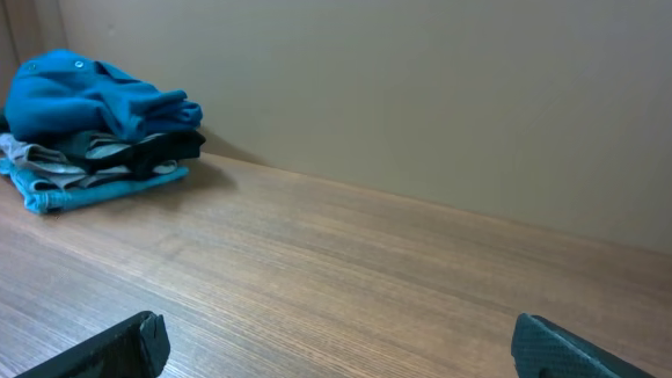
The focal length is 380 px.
Give me the depth of the spot at pixel column 652, row 49.
A) 17.1 inches
B) 9.1 inches
C) 4.8 inches

A

From the camera, how far is the spot at pixel column 340, row 218?
A) 22.1 inches
B) 43.1 inches
C) 11.3 inches
D) 5.8 inches

A

From the camera, how far is the spot at pixel column 411, row 231?
A) 21.1 inches
B) 6.1 inches
C) 39.3 inches
D) 11.3 inches

A

